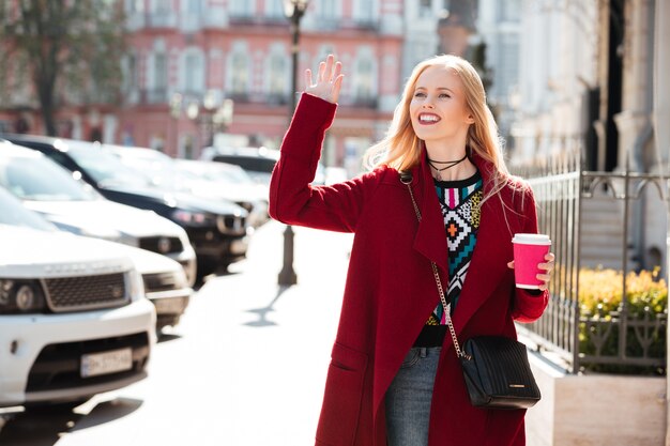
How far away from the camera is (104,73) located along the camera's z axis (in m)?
52.2

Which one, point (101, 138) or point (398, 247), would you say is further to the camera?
point (101, 138)

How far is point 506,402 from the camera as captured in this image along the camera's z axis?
3512 millimetres

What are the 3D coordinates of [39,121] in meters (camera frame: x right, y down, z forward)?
(-16.88, -5.80, 65.38)

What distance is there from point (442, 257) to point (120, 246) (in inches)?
198

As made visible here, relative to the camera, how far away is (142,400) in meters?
7.93

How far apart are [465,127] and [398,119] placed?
0.74 ft

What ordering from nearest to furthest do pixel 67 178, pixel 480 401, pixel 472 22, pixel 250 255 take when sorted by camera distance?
pixel 480 401
pixel 67 178
pixel 472 22
pixel 250 255

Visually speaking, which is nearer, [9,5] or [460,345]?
[460,345]

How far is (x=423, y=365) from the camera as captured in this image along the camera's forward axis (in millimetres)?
3541

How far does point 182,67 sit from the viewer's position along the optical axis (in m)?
62.2

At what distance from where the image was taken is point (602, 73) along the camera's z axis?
19.2 m

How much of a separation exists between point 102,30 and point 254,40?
41.6 feet

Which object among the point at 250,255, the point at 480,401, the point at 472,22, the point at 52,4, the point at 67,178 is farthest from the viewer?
the point at 52,4

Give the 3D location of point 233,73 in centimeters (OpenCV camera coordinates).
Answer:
(-555, -823, 6294)

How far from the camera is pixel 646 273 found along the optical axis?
7293mm

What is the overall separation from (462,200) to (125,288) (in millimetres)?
3910

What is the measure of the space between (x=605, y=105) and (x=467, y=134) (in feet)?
51.6

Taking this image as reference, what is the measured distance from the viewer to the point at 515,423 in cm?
362

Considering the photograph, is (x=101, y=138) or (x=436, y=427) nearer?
(x=436, y=427)

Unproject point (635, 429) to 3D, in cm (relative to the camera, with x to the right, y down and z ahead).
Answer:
(158, 109, 603)

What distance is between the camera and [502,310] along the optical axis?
366 cm

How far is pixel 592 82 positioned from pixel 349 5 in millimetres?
43246
